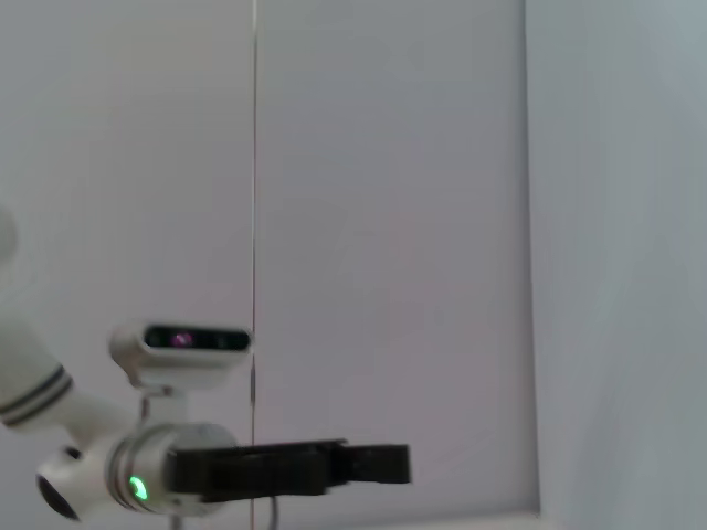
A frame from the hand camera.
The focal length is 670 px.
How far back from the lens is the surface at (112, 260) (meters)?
0.768 m or so.
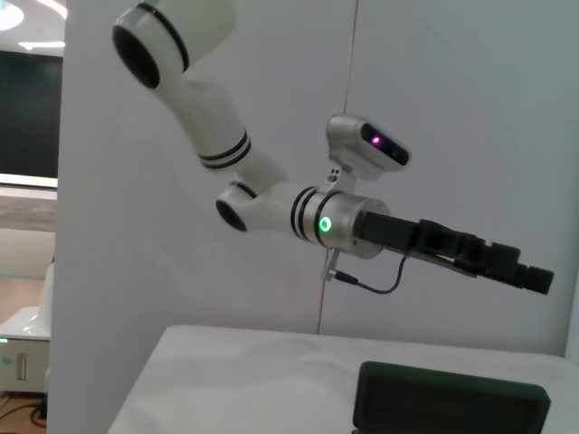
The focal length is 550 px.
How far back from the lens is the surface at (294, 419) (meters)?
0.534 m or so.
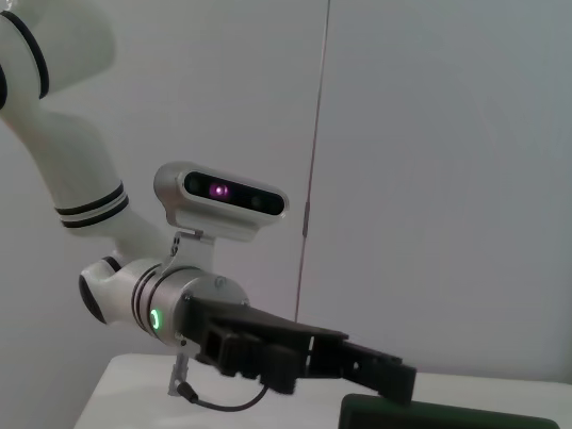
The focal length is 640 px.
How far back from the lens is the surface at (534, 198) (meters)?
0.849 m or so.
